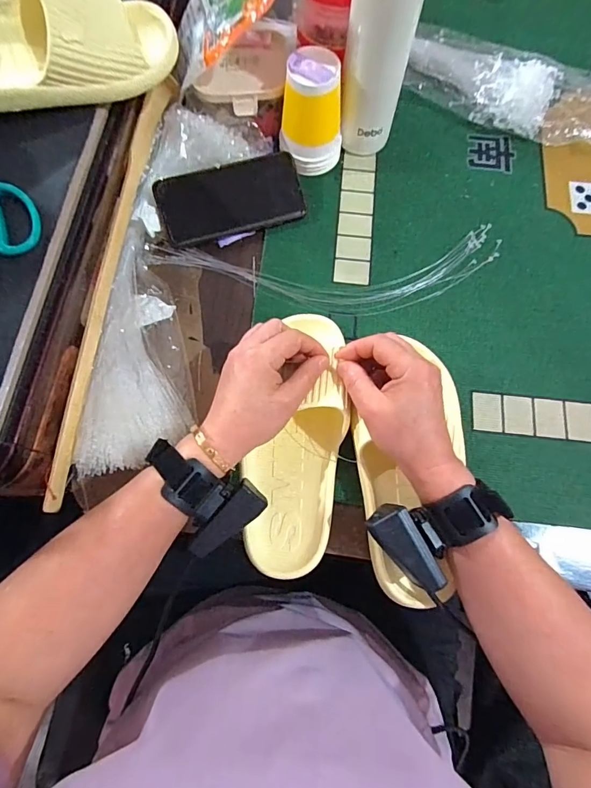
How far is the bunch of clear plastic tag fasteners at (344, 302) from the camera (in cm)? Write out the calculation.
Opposite edges: (149, 263), (499, 243)
True size parallel to the image plane ≈ 38.9 cm
Size in pixels = √((499 − 149)² + (263 − 243)²) = 351 px
Focal length ≈ 410 px
Depth = focal length × true size ÷ size in pixels = 410 × 38.9 ÷ 351 = 45.4 cm
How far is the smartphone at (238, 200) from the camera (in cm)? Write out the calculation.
Opposite edges: (159, 217), (299, 183)
True size parallel to the image plane ≈ 16.1 cm
Size in pixels = √((299 − 159)² + (217 − 183)²) = 144 px
Depth = focal length × true size ÷ size in pixels = 410 × 16.1 ÷ 144 = 45.8 cm
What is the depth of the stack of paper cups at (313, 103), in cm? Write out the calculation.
Opposite edges: (310, 46), (309, 176)
True size parallel to the image plane ≈ 14.4 cm
Size in pixels = √((310 − 309)² + (176 − 46)²) = 130 px
Depth = focal length × true size ÷ size in pixels = 410 × 14.4 ÷ 130 = 45.4 cm
